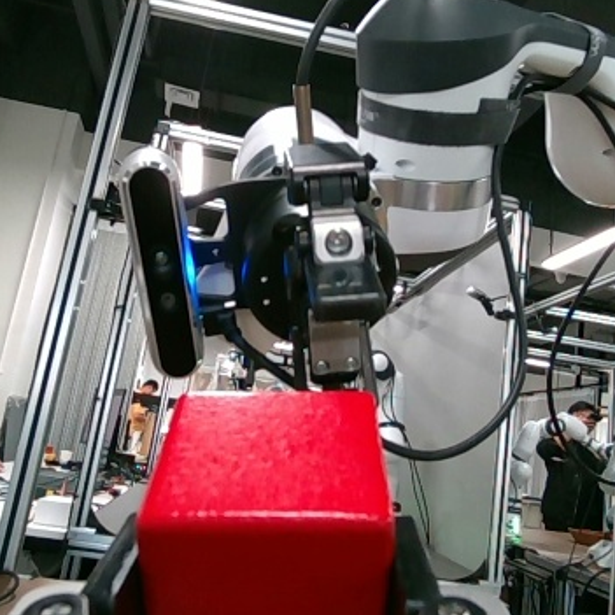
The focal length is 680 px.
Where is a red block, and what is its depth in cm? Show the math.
Position in the image: (267, 521)
Edges: (139, 546), (393, 542)
Apparent size = sqrt((393 - 139)**2 + (546 - 542)**2) = 254 px
Actual size ~ 4.7 cm
Depth = focal length * actual size / apparent size = 680 * 4.7 / 254 = 12.6 cm
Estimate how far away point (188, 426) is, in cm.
14.8
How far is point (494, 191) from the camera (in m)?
0.444
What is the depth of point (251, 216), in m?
0.324
